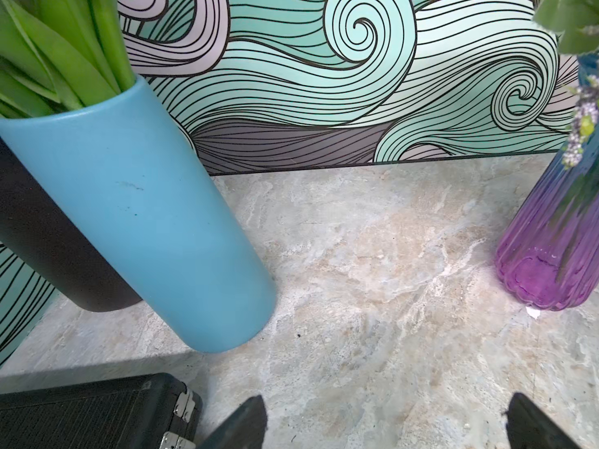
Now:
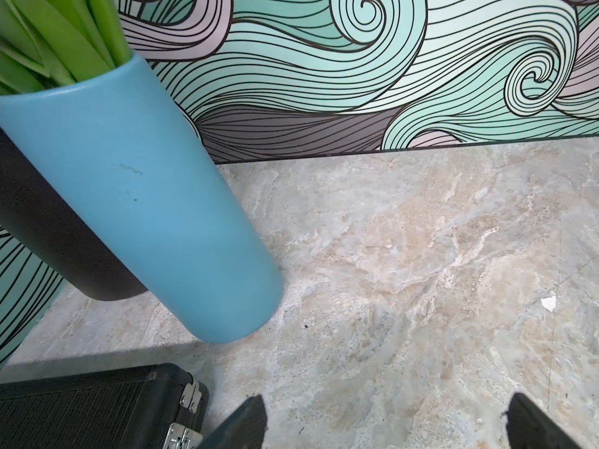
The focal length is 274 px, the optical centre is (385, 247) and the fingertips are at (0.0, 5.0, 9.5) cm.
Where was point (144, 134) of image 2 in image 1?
[146, 153]
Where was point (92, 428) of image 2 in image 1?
[87, 437]
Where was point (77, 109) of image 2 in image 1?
[84, 131]
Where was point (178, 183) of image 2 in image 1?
[177, 198]
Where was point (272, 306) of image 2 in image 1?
[265, 316]
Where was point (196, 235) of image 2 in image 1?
[193, 247]
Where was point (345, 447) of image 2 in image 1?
out of view
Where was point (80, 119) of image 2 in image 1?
[86, 140]
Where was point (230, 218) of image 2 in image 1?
[224, 231]
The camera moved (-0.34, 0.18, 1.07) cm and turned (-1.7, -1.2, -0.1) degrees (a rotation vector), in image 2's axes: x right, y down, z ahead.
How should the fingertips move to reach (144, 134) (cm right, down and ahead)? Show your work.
Same point in image 1: (146, 153)
Lens distortion: small, but non-square pixels can throw off triangulation
Depth by eye ≈ 15.1 cm
Right of the camera ≈ -13.4 cm
Down from the camera ≈ -5.9 cm
From the fingertips = (right, down, depth) - fingertips = (-13.4, -5.9, 15.1) - (0.0, 5.0, 9.5) = (-13.4, -10.9, 5.6) cm
Is that point where the fingertips would close? no
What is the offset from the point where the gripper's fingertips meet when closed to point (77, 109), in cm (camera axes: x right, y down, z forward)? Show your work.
Same point in image 1: (84, 131)
Lens distortion: small
Corrected for the turn = (84, 131) rotated by (1.7, 1.2, 0.1) degrees = (93, 124)
Disparity in x = 93 - 77 = 16 px
Pixels from centre = 93 - 385 = -292 px
Depth = (focal length · move right - pixels from centre · move ahead) / disparity = (274 · (-0.34) - (-292) · 1.07) / 16 = (-93.16 - (-312.44)) / 16 = 219.28 / 16 = 13.7 cm
Right of the camera ≈ -15.5 cm
Down from the camera ≈ -6.5 cm
From the fingertips = (right, down, depth) - fingertips = (-15.5, -6.5, 13.7) - (0.0, 5.0, 9.5) = (-15.5, -11.5, 4.2) cm
Is that point where the fingertips would close? no
